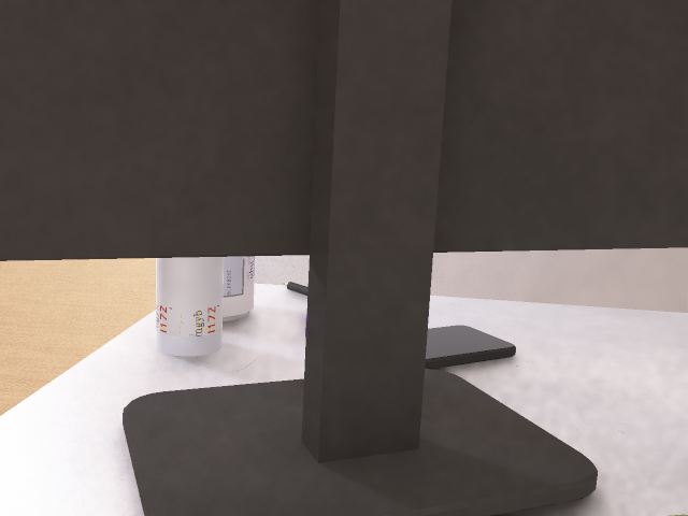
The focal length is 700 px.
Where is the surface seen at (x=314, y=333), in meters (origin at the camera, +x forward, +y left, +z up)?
(0.341, 0.014, -0.037)

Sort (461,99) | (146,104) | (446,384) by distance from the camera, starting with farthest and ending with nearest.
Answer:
1. (446,384)
2. (461,99)
3. (146,104)

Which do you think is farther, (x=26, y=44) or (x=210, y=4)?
(x=210, y=4)

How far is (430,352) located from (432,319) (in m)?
0.129

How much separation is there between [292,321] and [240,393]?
206 mm

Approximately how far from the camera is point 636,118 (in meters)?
0.410

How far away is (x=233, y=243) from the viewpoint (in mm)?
332

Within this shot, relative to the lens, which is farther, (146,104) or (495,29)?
(495,29)

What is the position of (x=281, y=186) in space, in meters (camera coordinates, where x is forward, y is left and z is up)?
(0.336, 0.030, 0.034)

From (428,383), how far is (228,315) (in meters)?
0.220

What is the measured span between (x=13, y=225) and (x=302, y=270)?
83.6 centimetres

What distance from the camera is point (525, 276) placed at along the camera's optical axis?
109.8 cm

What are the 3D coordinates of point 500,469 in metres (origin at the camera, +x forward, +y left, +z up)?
(0.344, -0.076, -0.103)

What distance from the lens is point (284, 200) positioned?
13.28 inches

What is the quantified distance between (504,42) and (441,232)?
0.343 ft

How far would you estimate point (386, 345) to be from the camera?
343 millimetres

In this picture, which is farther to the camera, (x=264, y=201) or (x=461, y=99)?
(x=461, y=99)

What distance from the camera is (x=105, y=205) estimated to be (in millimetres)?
307

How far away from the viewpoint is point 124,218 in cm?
31.1

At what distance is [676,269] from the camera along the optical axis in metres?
1.075

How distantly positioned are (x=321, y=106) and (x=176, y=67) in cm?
6.7

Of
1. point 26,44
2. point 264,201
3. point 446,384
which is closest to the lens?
point 26,44

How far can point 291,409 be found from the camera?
0.405 m
